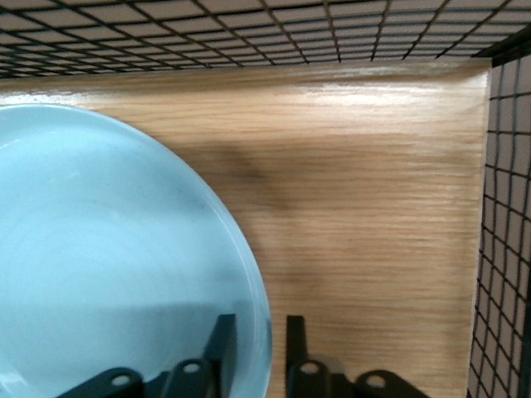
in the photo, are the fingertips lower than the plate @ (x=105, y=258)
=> yes
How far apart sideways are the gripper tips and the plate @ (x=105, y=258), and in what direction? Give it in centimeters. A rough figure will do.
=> left: 7
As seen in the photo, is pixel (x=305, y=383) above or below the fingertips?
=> below
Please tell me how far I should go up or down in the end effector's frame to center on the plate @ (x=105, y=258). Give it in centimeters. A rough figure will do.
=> up: 3
